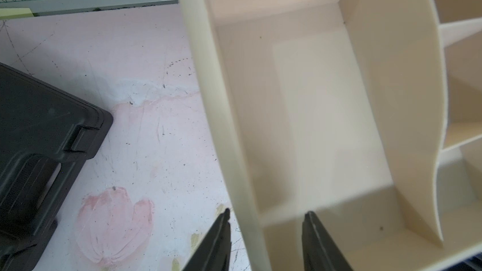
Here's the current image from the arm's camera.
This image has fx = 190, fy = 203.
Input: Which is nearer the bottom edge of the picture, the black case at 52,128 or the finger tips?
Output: the finger tips
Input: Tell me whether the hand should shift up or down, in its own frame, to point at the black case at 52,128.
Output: down
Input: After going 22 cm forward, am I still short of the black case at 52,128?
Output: no
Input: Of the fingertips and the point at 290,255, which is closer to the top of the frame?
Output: the fingertips
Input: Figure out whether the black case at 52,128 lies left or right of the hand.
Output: left
